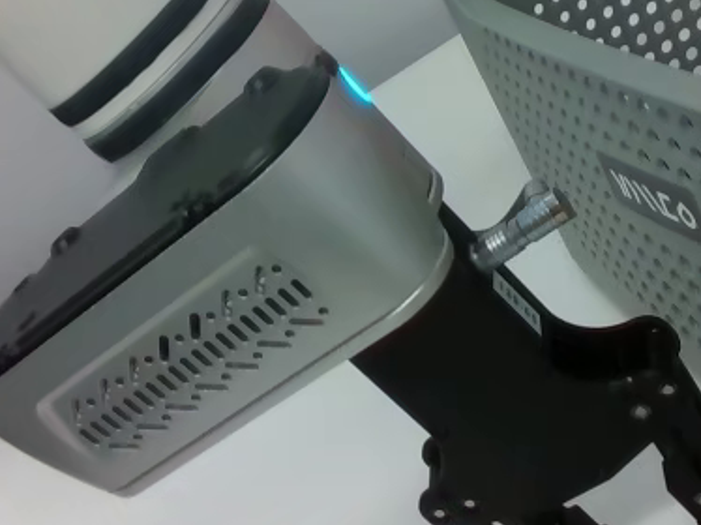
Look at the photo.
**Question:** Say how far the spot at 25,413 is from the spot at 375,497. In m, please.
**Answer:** 0.232 meters.

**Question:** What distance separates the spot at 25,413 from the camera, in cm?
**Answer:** 25.5 centimeters.

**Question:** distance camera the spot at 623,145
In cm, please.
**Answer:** 34.9 centimeters.

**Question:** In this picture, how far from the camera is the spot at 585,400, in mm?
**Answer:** 289 millimeters.

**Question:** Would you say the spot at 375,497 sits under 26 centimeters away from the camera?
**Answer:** No.

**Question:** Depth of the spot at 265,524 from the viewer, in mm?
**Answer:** 483 millimeters.

